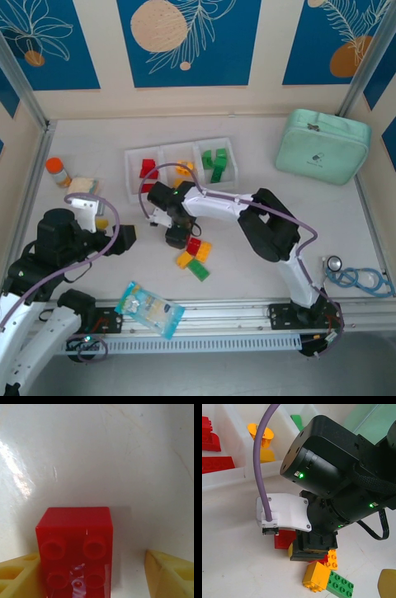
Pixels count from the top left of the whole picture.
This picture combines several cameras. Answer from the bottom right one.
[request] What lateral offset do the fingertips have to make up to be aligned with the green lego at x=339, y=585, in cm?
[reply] right 9.7 cm
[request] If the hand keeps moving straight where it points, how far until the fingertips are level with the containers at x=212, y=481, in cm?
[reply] 22.4 cm
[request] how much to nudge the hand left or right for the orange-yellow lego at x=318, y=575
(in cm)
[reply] right 5.4 cm
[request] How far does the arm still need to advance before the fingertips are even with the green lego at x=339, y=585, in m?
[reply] 0.171 m
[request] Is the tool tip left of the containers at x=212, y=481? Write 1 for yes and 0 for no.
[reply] 0
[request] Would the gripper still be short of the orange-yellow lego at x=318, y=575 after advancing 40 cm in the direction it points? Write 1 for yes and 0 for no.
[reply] 0
